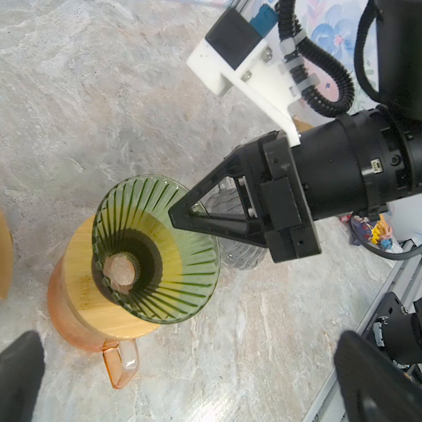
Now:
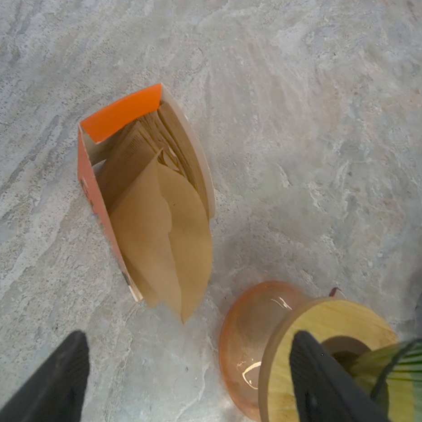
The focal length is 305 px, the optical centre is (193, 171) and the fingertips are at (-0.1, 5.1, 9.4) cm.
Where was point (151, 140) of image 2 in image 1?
out of view
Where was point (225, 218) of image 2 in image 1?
[31, 210]
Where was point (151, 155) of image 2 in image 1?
out of view
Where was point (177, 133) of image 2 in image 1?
out of view
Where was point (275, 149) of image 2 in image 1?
[63, 147]
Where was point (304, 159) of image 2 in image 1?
[91, 149]
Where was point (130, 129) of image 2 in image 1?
out of view
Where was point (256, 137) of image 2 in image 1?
[43, 141]
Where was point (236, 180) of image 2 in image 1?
[32, 178]
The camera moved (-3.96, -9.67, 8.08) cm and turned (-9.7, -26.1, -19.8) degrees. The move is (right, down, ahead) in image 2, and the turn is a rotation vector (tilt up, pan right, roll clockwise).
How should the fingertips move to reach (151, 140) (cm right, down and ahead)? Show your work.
Match in image 1: out of view, so can't triangulate
Depth by eye ≈ 19.1 cm
Right of the camera = (x - centre x) * depth / focal length = (151 - 193) * 19.1 / 305 = -2.6 cm
Down from the camera = (y - centre y) * depth / focal length = (140 - 171) * 19.1 / 305 = -1.9 cm
From the fingertips = (right, down, depth) - fingertips = (-2.6, -1.9, 19.1) - (-0.1, 5.1, 9.4) = (-2.5, -7.0, 9.7) cm
Is that point where the fingertips would close? no
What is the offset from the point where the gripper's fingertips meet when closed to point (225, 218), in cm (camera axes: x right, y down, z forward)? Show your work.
Match in image 1: (31, 210)
Lens distortion: small
With the camera's turn undone = (31, 210) rotated by (9.7, 26.1, 19.8) degrees = (186, 129)
Disparity in y = 129 - 218 = -89 px
Pixels from centre = 129 - 171 = -42 px
Depth = (focal length * move down - pixels from centre * move ahead) / disparity = (305 * (-9.67) - (-42) * 8.08) / (-89) = (-2949.35 - (-339.36)) / (-89) = -2609.99 / (-89) = 29.3 cm
Right of the camera ≈ 3.1 cm
Down from the camera ≈ 4.3 cm
From the fingertips = (right, down, depth) - fingertips = (3.1, 4.3, 29.3) - (-0.1, 5.1, 9.4) = (3.2, -0.8, 19.9) cm
Is that point where the fingertips would close? no
